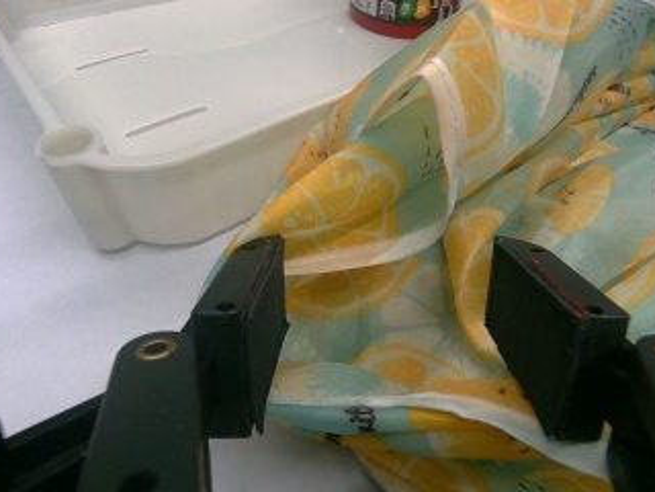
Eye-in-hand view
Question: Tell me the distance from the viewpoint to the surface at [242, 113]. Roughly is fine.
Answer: 8in

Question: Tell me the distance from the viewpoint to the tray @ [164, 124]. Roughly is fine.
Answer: 7in

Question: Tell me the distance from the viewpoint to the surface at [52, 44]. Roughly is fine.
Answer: 9in

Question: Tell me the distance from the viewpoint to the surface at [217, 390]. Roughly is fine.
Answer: 3in

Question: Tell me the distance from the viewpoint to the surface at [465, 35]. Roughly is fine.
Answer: 4in

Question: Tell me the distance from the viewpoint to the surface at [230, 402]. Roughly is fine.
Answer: 3in

